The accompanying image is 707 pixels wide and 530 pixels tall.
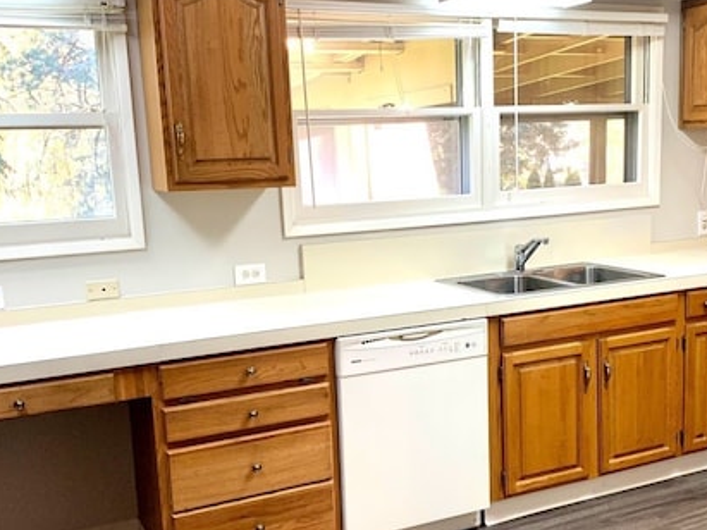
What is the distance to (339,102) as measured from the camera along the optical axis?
3.52m

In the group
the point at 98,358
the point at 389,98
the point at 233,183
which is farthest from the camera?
the point at 389,98

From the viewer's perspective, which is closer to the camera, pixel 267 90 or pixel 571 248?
pixel 267 90

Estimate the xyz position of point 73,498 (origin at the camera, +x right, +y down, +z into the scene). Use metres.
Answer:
(-1.07, 0.90, 3.19)

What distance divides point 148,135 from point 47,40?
48 cm

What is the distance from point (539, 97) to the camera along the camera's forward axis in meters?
3.92

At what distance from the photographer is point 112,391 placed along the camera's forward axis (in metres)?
2.60

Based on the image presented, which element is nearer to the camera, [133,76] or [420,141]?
[133,76]

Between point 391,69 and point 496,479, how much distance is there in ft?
5.89

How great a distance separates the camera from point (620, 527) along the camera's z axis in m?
3.18

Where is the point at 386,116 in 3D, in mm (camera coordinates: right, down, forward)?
(144, -640, 3600)

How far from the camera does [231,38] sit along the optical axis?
9.67 ft

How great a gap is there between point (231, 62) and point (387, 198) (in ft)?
3.26

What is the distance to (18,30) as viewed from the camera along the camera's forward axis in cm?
306

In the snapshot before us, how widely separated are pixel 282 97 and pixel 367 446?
1293 mm

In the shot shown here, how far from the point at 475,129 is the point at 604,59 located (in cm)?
87

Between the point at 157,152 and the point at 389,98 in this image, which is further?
the point at 389,98

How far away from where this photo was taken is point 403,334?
2.95 meters

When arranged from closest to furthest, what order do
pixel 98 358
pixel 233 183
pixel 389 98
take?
pixel 98 358, pixel 233 183, pixel 389 98

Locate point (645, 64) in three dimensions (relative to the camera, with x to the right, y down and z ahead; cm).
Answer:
(145, -99, 408)

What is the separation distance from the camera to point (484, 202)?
379 cm

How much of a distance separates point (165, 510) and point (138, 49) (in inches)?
65.4

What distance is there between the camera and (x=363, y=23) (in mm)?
3458
